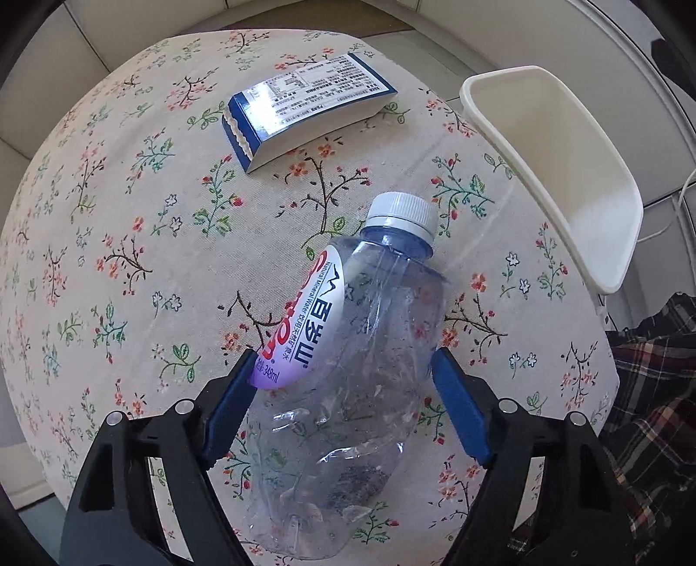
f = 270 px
Guess how far the white bin located at (566, 182) is from the lens. Measure in cm. Round it.
28 cm
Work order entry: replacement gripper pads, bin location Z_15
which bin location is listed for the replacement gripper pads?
The gripper pads are listed at bin location Z_15.
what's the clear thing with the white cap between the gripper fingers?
a plastic drink bottle
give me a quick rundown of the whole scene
A black and blue two-finger gripper is positioned around a clear bottle lying on a surface covered with floral cloth. A small blue and white box lies further back, and an open white container is off to the right. Some dark plaid fabric shows at the right edge.
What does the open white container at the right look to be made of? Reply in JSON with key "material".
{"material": "plastic"}
